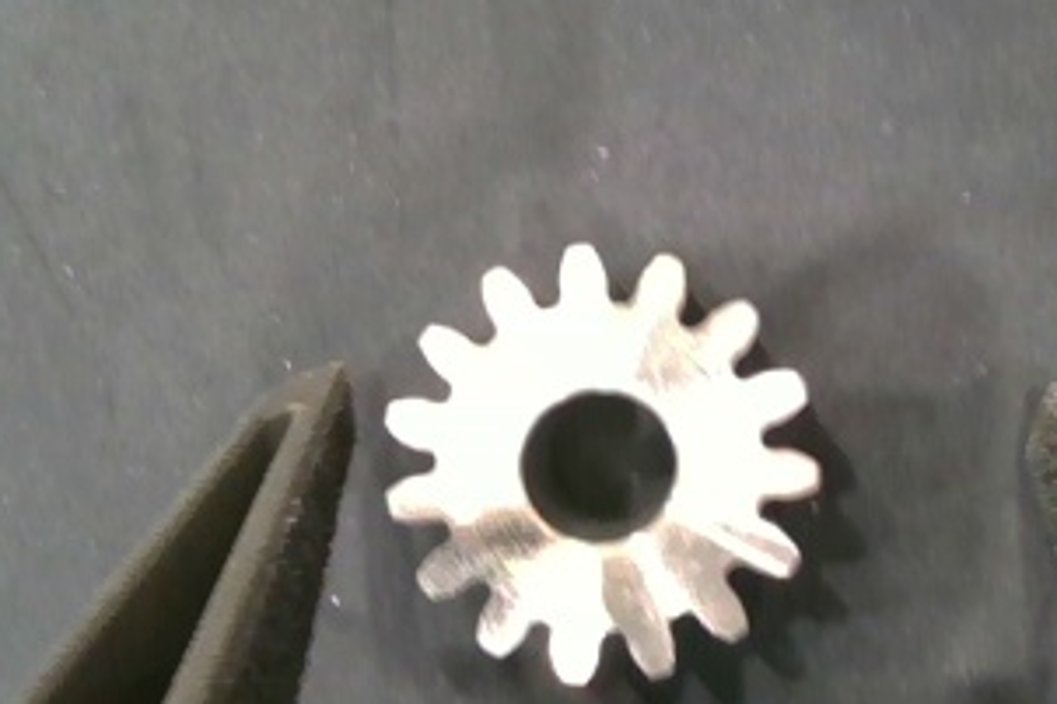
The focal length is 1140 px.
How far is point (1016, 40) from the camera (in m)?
0.13
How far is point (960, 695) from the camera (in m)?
0.13
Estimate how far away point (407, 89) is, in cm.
13.2
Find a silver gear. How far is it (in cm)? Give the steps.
Pixel: (586, 572)
Endpoints: (583, 246), (615, 633)
Size in the image = sqrt((615 - 583)^2 + (633 - 246)^2) = 388 px
Actual size ≈ 4.0 cm
Distance = focal length * actual size / size in the image = 1140 * 4.0 / 388 = 11.8 cm
